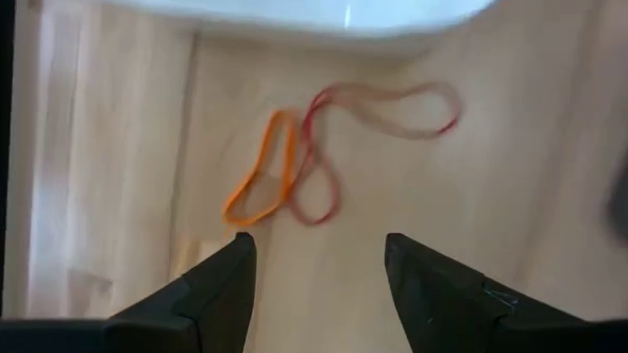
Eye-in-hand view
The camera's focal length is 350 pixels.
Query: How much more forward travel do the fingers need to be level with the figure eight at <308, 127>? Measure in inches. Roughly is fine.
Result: 4 inches ahead.
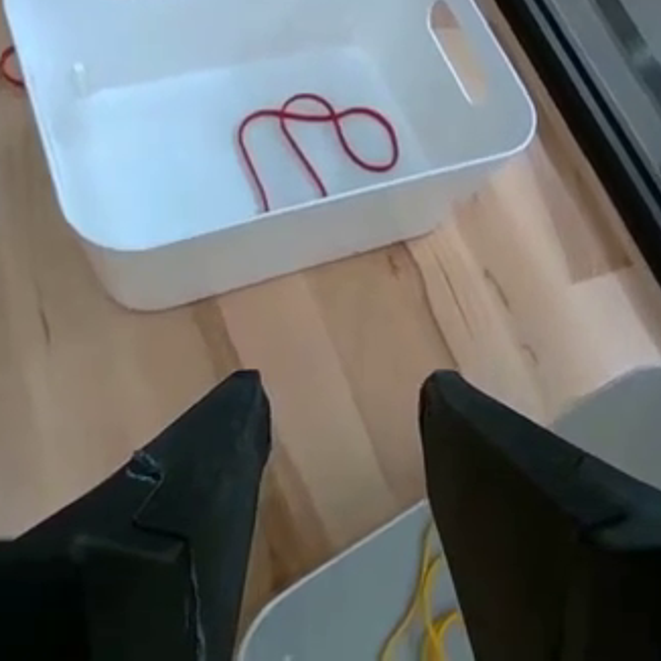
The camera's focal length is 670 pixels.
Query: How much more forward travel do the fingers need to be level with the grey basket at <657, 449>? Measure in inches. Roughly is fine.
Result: 5 inches ahead.
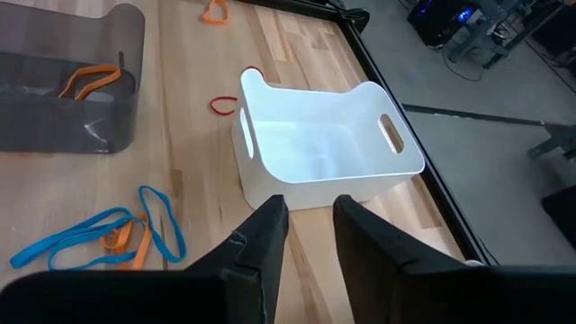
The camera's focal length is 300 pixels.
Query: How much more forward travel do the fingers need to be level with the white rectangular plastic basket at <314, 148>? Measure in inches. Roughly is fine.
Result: 11 inches ahead.
